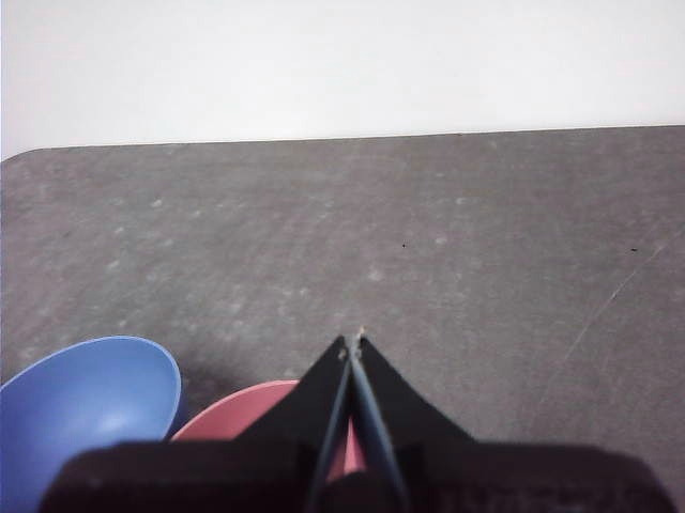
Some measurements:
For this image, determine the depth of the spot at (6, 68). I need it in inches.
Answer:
Depth: 33.4 inches.
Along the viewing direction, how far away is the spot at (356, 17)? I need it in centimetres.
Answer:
About 68.0 centimetres from the camera.
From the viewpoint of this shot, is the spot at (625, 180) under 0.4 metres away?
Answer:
nope
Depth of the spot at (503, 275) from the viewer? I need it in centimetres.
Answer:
47.3 centimetres.
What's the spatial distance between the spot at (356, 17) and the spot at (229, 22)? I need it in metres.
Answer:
About 0.194 metres, straight-line.
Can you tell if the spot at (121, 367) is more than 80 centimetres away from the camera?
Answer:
nope
